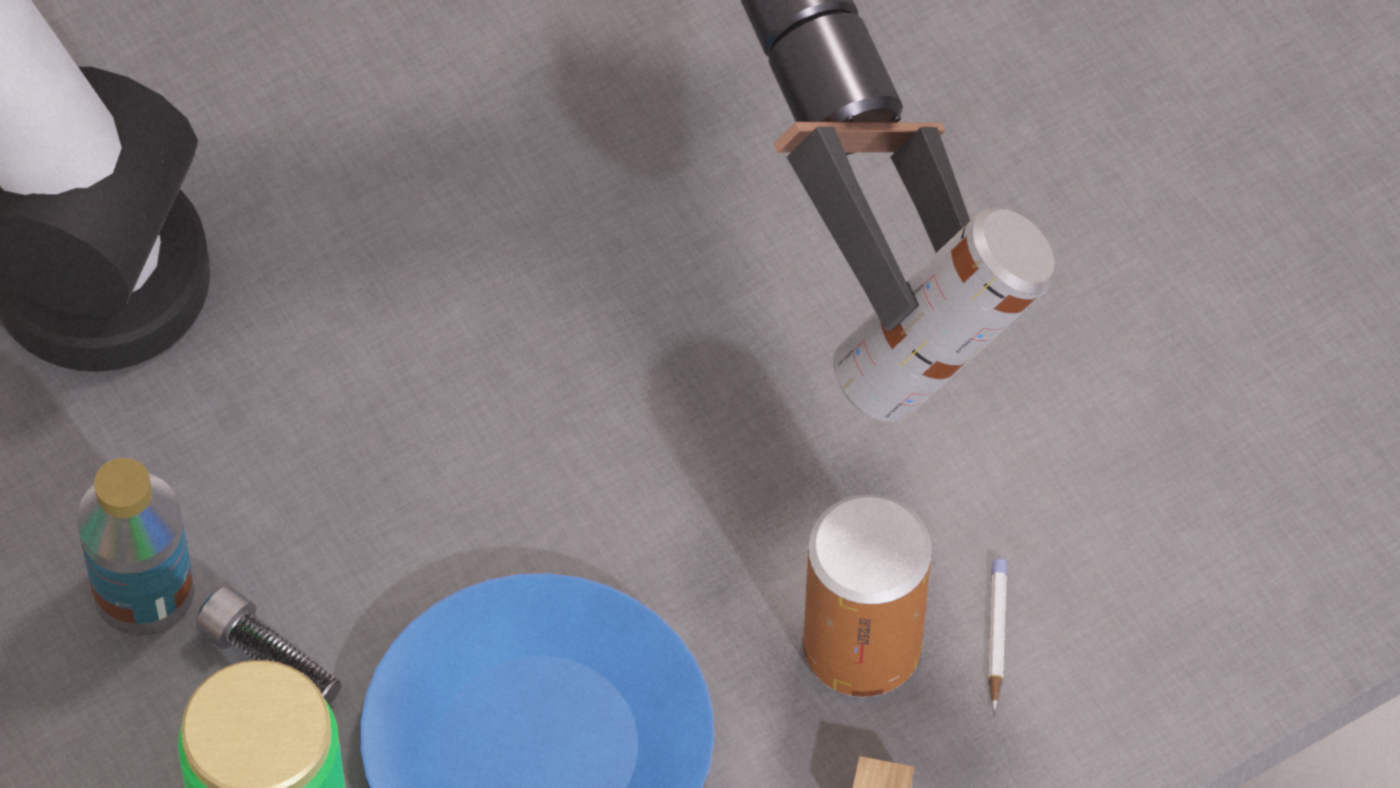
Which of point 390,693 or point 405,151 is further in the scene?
point 405,151

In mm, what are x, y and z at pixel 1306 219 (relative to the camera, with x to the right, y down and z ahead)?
(355, -102, 2861)

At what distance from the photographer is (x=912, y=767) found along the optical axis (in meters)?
2.652

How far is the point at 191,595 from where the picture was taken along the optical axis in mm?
2727

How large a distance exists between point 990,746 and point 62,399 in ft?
1.862

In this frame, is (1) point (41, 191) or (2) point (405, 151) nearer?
(1) point (41, 191)

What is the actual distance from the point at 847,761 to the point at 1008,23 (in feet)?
1.636

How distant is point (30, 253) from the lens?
2.720 metres

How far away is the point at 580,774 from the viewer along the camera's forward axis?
2677 millimetres

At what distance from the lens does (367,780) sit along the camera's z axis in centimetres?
267.9

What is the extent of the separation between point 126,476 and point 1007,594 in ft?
1.633

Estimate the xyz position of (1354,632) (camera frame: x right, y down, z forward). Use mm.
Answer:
(365, 133, 2728)

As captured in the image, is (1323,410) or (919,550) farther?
(1323,410)

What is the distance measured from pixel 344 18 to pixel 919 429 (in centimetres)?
43.9

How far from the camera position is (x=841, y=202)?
255.3 centimetres

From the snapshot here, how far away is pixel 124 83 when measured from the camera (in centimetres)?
273.0

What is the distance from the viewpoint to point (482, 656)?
2.709m
